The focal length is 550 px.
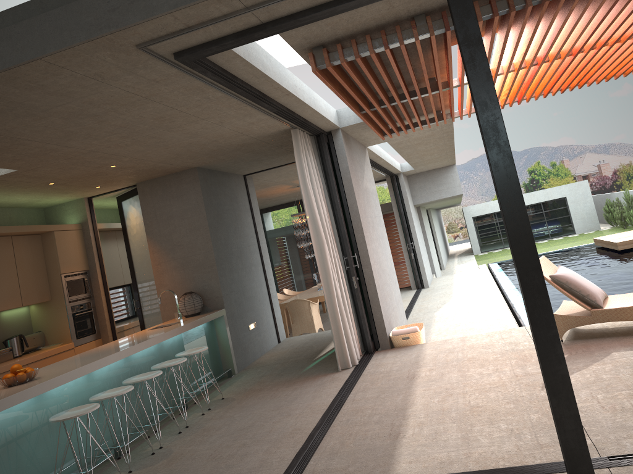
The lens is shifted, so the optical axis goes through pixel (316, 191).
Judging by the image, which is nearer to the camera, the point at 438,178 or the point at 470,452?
the point at 470,452

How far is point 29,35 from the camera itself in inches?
130

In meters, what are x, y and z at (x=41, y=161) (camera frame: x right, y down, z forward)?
(-2.86, -0.31, 5.68)

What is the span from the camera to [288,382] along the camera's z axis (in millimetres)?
6339

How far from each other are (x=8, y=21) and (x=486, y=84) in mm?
3162

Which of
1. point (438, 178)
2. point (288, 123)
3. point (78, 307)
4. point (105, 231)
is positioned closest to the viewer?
point (288, 123)

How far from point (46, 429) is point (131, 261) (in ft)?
14.4

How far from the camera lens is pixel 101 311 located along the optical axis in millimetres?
8137

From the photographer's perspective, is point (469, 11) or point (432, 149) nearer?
point (469, 11)

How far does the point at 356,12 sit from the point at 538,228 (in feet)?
97.2

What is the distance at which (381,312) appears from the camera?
7.09m

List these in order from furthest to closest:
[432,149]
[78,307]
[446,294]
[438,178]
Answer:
[438,178]
[446,294]
[432,149]
[78,307]

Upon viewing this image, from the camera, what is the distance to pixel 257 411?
5453mm

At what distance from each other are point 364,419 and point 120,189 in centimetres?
534

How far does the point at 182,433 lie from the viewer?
17.3 ft

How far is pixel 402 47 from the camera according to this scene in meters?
3.99

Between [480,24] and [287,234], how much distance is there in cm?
1344

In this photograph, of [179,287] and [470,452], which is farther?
[179,287]

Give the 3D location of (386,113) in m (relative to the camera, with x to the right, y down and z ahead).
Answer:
(0.82, -0.91, 6.42)

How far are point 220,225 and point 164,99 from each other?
3815mm

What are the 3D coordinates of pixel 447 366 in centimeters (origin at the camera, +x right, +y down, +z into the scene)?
(136, 181, 564)

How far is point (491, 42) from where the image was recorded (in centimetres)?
433

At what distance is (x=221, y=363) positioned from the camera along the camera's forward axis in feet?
24.7
